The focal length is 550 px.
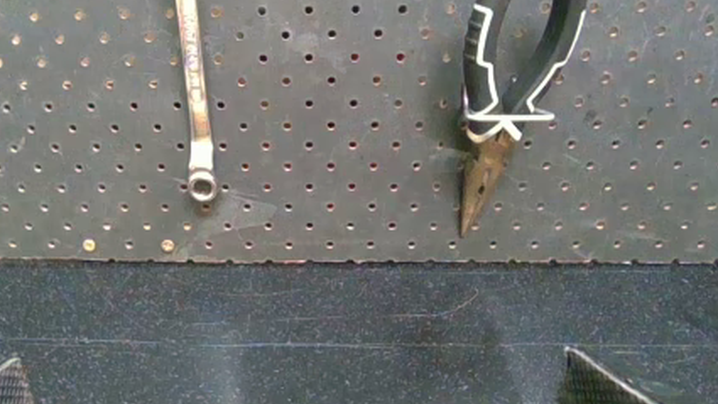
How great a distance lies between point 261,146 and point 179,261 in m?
0.10

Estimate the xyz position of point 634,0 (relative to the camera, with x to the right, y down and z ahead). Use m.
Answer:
(0.148, -0.110, 0.318)

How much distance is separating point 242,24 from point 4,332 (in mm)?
223

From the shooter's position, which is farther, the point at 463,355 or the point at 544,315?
the point at 544,315

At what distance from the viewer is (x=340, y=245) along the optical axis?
36.0 centimetres

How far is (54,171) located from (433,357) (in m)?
0.25

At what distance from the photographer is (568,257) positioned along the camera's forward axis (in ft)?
1.24

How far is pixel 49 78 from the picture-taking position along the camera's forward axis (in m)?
0.30

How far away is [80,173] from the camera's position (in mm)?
323

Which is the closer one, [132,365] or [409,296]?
[132,365]

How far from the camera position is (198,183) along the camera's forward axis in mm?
332

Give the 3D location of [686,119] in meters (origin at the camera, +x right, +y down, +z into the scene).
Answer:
(0.190, -0.049, 0.348)

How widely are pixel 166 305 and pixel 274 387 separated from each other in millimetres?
91

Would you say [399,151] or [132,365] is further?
[399,151]

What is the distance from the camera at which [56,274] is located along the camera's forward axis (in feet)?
1.10

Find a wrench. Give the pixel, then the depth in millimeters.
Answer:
(190, 48), 295 millimeters

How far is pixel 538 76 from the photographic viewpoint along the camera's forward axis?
301 mm

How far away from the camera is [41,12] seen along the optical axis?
285mm
